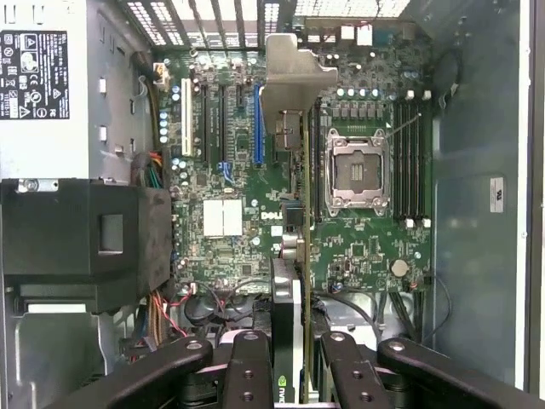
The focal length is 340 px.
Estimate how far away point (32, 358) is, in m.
0.281
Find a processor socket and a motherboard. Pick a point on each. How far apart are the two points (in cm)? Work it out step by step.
Processor socket: at (356, 161), depth ≈ 39.3 cm
Motherboard: at (233, 182), depth ≈ 39.1 cm
Difference across the image ≈ 14.5 cm
Depth difference = 39.3 − 39.1 = 0.2 cm
Straight-line distance = √(difference across the image² + depth difference²) = √(14.5² + 0.2²) = 14.5 cm
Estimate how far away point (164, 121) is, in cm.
38.0
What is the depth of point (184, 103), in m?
0.374
